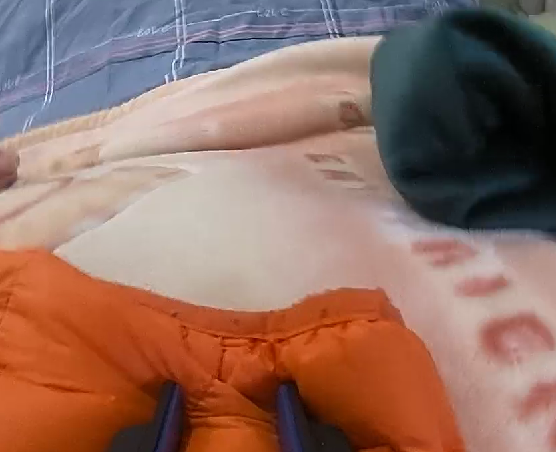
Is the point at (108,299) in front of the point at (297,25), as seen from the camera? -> yep
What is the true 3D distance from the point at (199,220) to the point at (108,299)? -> 9.8 cm
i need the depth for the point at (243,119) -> 43.1 cm
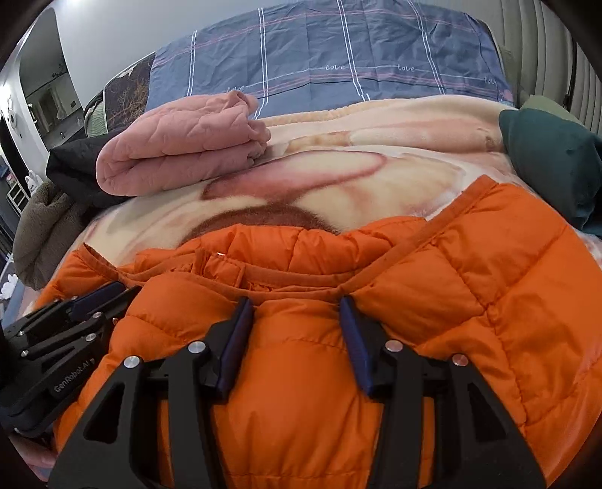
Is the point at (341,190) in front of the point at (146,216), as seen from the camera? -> yep
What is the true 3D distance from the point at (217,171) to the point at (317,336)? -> 21.8 cm
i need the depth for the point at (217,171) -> 24.4 cm
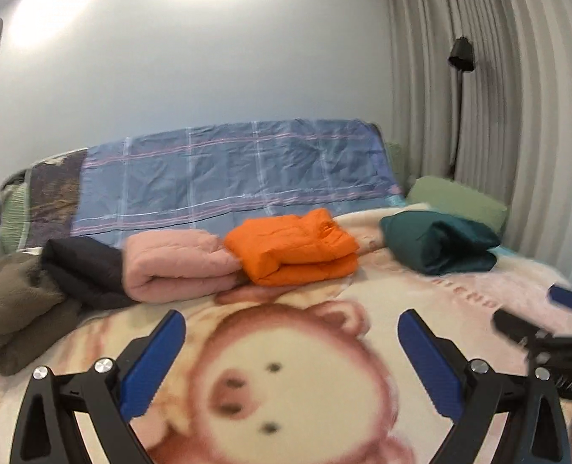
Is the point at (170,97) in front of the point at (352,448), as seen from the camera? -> nope
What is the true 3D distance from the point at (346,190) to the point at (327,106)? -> 56.9 cm
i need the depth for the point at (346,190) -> 117.4 cm
